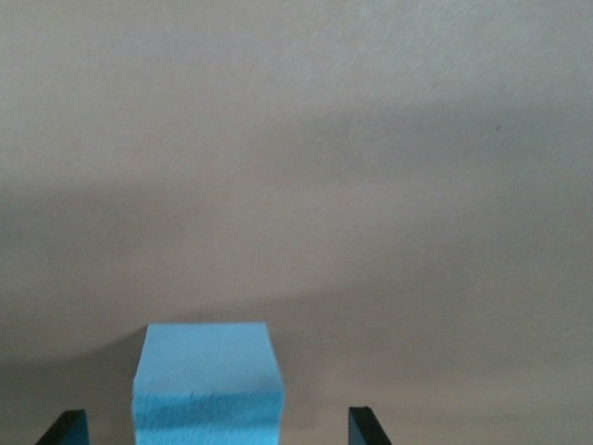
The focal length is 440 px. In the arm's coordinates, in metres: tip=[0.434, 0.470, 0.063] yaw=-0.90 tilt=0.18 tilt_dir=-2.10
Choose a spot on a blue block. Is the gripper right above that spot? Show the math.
Blue block: at (208, 430)
Going straight down, the gripper lands at: (218, 411)
Error right in the image ≈ -0.005 m
Error up in the image ≈ -0.008 m
Image right, in the arm's axes = (cos(yaw), sin(yaw)) = (cos(-0.90), sin(-0.90)) = (0.622, -0.783)
Image up, in the arm's axes = (-sin(yaw), cos(yaw)) = (0.783, 0.622)
Move = error right · image right + error up · image up = -0.005 · (0.622, -0.783) + (-0.008) · (0.783, 0.622) = (-0.009, -0.001) m
Goal = tip + move = (0.434, 0.470) + (-0.009, -0.001) = (0.425, 0.469) m
Length of the move = √((-0.009)² + (-0.001)²) = 0.009 m
Lined up (within 0.02 m)? 0.009 < 0.02, so yes
